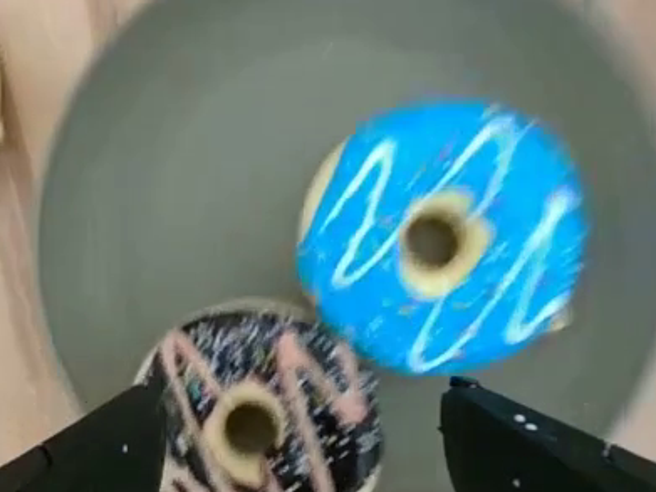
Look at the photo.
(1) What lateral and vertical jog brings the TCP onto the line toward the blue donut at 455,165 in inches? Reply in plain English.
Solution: Roughly 1.7 inches right and 1.6 inches up.
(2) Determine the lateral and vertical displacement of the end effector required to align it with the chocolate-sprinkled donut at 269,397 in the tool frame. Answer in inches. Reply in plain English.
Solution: Go 0.2 inches left and 0.8 inches down.
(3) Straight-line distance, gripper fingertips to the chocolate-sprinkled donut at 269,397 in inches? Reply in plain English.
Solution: 1.7 inches in a straight line.
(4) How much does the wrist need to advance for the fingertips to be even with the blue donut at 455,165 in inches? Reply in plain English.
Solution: 2.2 inches.
